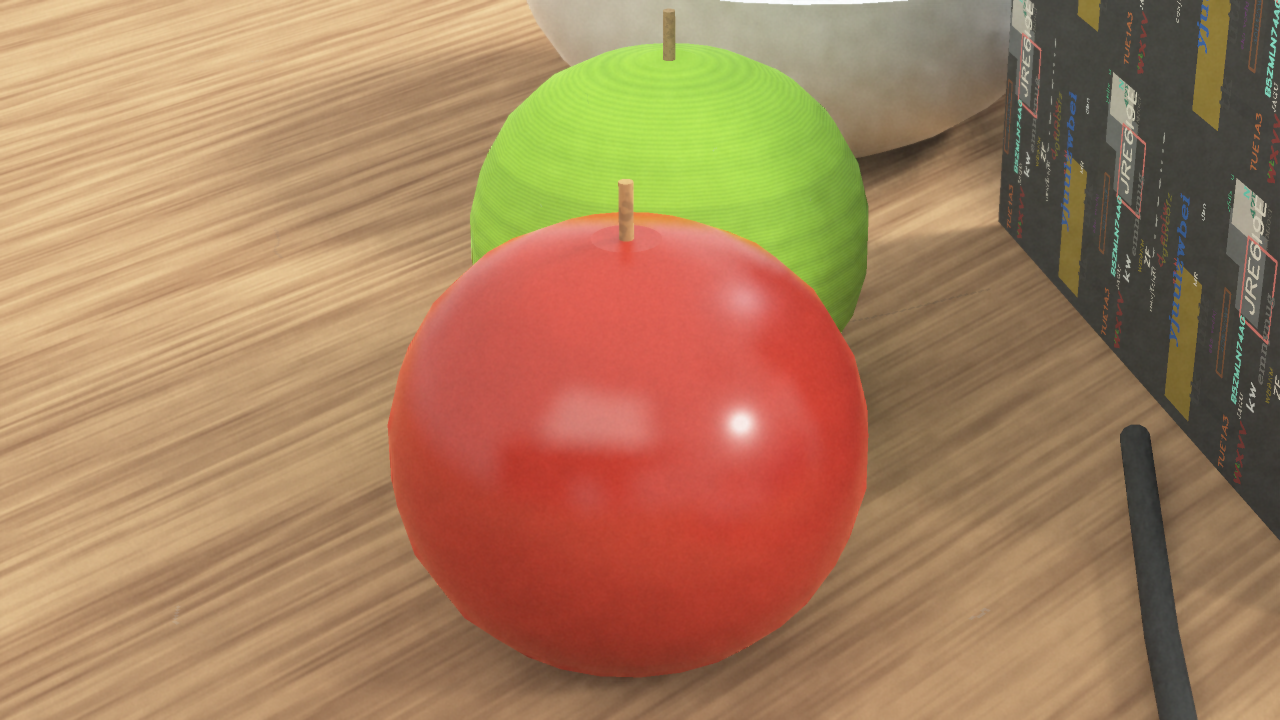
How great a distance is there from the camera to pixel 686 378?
14.86 inches

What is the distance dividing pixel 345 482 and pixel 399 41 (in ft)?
0.929

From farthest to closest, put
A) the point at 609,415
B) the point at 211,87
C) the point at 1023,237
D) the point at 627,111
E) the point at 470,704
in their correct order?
the point at 211,87, the point at 1023,237, the point at 627,111, the point at 470,704, the point at 609,415

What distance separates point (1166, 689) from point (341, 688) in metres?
0.141

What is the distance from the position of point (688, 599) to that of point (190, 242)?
253 millimetres

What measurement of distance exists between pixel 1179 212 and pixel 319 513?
0.185 metres

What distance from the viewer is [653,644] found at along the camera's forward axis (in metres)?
0.390

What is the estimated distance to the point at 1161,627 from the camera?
420 mm

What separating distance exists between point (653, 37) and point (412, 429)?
0.222 metres

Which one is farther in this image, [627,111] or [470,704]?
[627,111]

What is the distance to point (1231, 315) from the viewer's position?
1.540 feet

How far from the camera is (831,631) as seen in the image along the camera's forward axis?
1.415 ft

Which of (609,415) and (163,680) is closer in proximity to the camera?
(609,415)

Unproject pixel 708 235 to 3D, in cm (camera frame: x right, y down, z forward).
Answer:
(1.2, -2.1, 40.5)

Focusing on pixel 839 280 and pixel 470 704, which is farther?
pixel 839 280

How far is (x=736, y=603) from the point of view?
0.388m

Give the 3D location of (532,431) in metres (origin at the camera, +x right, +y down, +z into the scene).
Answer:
(-0.017, 0.011, 0.377)

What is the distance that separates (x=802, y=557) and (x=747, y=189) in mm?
96

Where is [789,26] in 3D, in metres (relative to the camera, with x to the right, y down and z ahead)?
(0.036, -0.081, 0.579)

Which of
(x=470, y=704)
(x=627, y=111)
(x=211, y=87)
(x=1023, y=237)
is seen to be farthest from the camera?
(x=211, y=87)

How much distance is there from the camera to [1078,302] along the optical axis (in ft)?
1.809

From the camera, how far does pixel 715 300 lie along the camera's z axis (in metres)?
0.387

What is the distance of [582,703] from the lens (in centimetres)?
41.1
